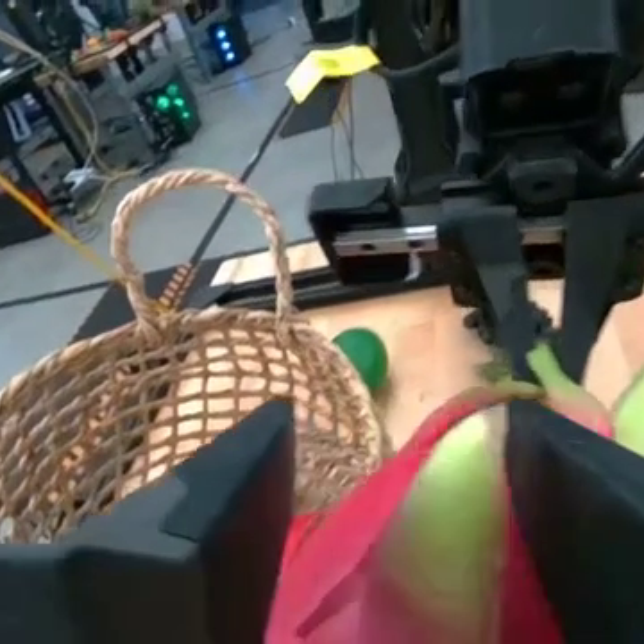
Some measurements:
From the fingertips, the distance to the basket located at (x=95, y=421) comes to 17.5 inches.
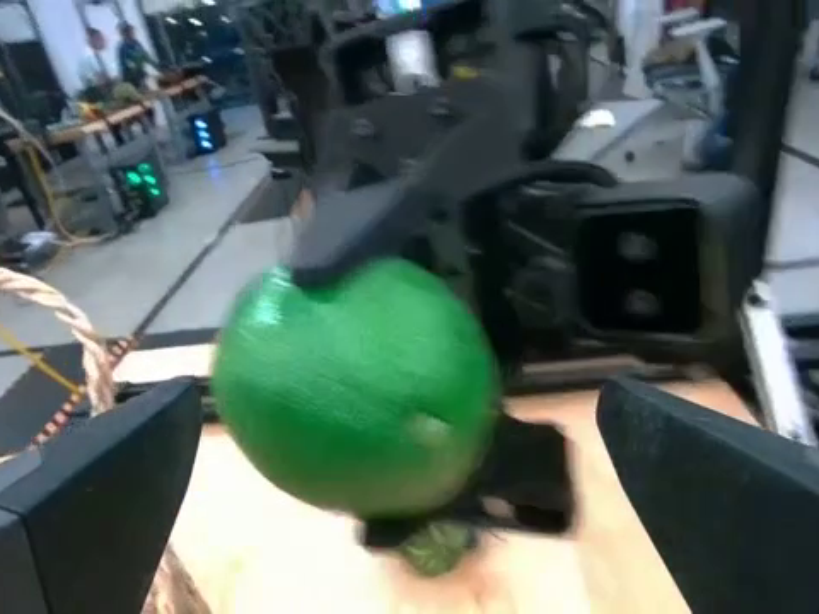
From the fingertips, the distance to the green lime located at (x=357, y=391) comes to 0.4 inches.
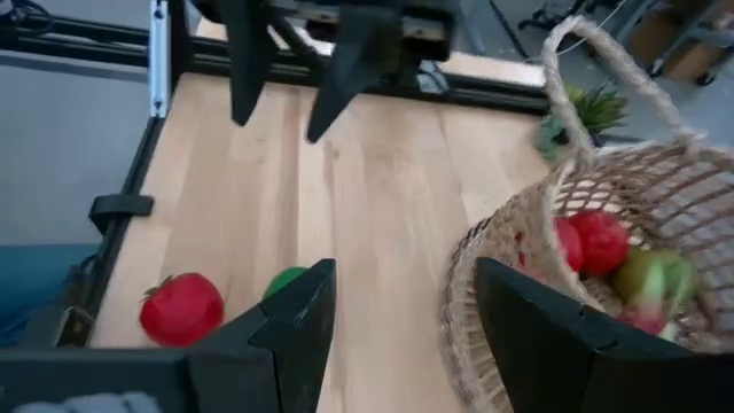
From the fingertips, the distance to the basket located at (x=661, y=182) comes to 17.1 inches.
